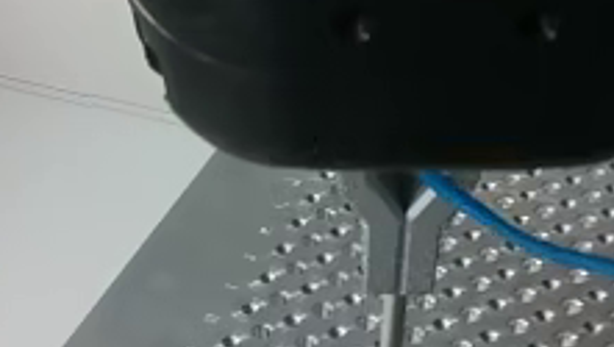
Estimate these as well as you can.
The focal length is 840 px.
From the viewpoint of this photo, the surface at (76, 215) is 144 centimetres away.
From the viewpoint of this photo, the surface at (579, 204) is 42 centimetres away.
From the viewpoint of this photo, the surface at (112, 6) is 152 centimetres away.
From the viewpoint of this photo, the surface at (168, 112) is 163 centimetres away.
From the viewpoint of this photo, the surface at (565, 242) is 39 centimetres away.
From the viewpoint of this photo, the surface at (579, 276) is 38 centimetres away.
